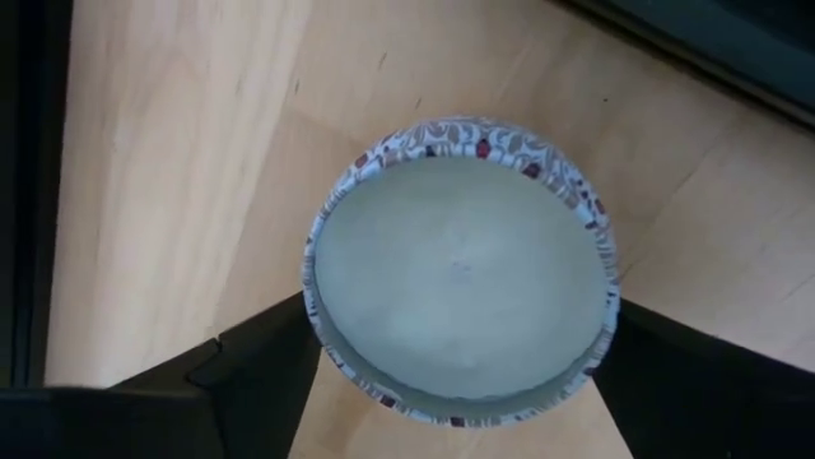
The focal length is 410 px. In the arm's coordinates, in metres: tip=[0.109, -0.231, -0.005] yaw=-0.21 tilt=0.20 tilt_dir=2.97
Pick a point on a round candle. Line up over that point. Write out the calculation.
Round candle: pixel (460, 273)
Going straight down, the gripper lands at: (448, 302)
Gap right in the image ≈ 0.004 m
Gap up in the image ≈ 0.017 m
Image right, in the arm's axes = (cos(yaw), sin(yaw)) = (cos(-0.21), sin(-0.21)) = (0.978, -0.208)
Image up, in the arm's axes = (-sin(yaw), cos(yaw)) = (0.208, 0.978)
Move = gap right · image right + gap up · image up = 0.004 · (0.978, -0.208) + 0.017 · (0.208, 0.978) = (0.007, 0.016) m
New position = tip + move = (0.109, -0.231) + (0.007, 0.016) = (0.116, -0.215) m
Distance to move = √(0.007² + 0.016²) = 0.017 m
Lined up before moving (within 0.02 m)? 0.017 < 0.02, so yes
